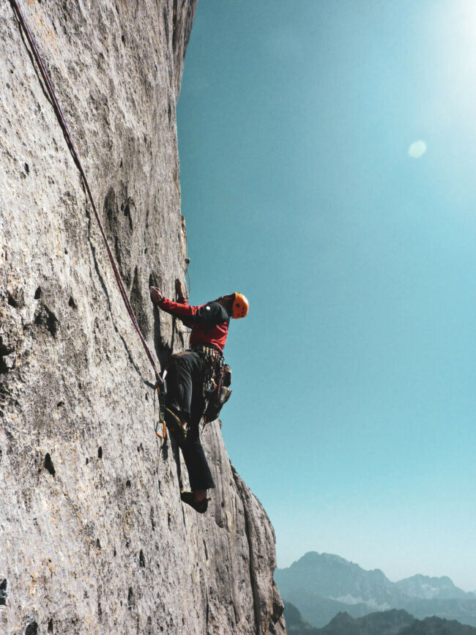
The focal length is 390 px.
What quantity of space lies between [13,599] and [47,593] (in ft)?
1.17

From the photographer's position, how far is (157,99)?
6840 mm

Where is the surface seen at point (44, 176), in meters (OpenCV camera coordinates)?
(-1.62, -1.18, 3.29)

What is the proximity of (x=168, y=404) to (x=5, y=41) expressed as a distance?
4198mm

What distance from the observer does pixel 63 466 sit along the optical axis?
9.84ft

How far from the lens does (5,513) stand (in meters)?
2.31

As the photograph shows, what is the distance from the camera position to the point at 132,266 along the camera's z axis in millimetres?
5578

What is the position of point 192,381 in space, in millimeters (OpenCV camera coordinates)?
(-678, 954, 5824)

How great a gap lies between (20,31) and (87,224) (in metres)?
1.66

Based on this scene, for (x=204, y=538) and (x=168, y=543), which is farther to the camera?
(x=204, y=538)

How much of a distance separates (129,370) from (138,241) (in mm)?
2132

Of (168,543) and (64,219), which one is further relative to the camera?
(168,543)

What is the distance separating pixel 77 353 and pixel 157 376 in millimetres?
2157

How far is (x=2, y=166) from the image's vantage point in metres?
2.71

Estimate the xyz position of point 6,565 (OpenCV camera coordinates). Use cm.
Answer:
(-131, 141, 223)

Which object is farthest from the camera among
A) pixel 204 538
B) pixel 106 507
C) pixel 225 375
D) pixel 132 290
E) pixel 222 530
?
pixel 222 530

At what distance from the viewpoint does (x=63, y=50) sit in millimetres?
3992

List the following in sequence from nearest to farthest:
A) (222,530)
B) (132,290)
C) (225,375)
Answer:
(132,290) < (225,375) < (222,530)

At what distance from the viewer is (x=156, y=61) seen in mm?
6949

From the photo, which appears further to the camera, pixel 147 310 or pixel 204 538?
pixel 204 538

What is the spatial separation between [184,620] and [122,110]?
6.88 metres

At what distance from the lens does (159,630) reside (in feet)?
14.1

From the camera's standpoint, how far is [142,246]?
607cm
